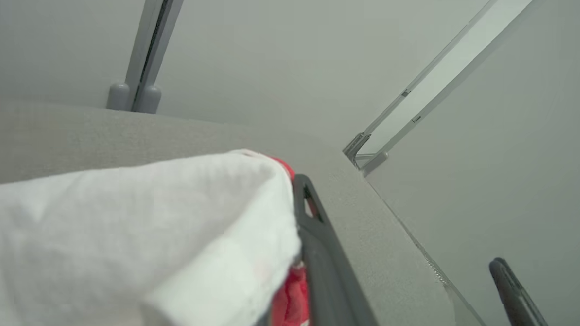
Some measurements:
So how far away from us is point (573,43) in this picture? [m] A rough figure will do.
0.73 m

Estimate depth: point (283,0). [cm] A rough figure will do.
64 cm

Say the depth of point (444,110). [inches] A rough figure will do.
40 in

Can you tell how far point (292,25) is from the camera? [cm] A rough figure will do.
71 cm

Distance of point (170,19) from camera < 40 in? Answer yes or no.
Yes

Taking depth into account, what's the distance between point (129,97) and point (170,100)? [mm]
100 mm

